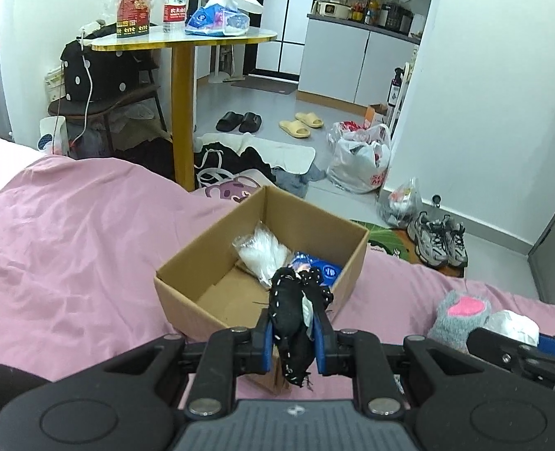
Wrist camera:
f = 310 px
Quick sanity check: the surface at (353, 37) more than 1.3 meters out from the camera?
yes

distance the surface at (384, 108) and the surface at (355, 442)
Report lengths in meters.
1.92

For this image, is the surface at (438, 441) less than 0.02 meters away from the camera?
no

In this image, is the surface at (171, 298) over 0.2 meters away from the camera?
yes

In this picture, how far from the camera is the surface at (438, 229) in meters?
1.10

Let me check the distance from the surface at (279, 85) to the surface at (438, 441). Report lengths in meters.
3.00

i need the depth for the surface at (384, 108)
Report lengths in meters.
1.69

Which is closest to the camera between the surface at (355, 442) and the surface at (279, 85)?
surface at (355, 442)

